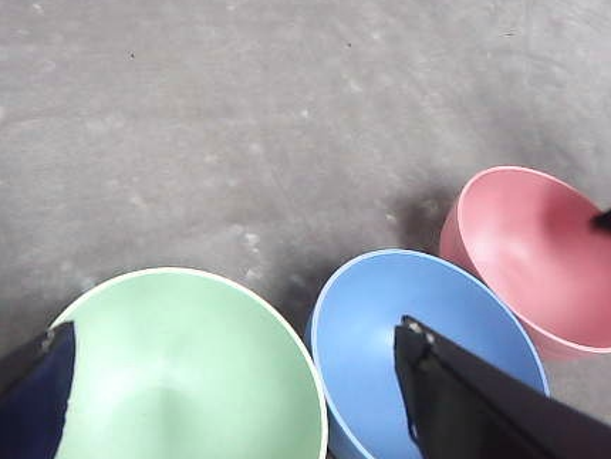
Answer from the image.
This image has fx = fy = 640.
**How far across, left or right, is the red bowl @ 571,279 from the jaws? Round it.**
Roughly 25 centimetres right for the red bowl @ 571,279.

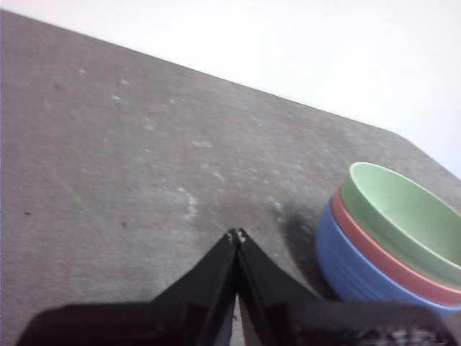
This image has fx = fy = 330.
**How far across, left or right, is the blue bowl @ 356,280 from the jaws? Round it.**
Roughly 10 centimetres right for the blue bowl @ 356,280.

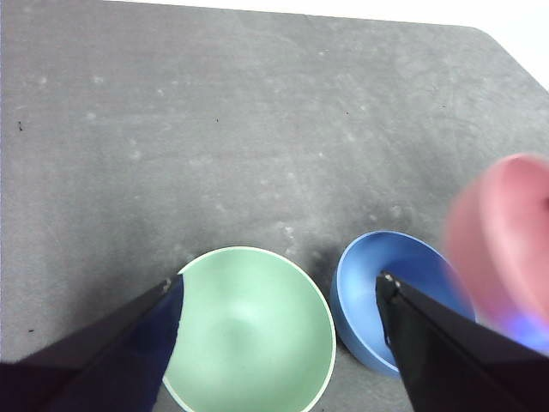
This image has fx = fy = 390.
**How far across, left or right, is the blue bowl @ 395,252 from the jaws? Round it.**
Roughly 13 centimetres right for the blue bowl @ 395,252.

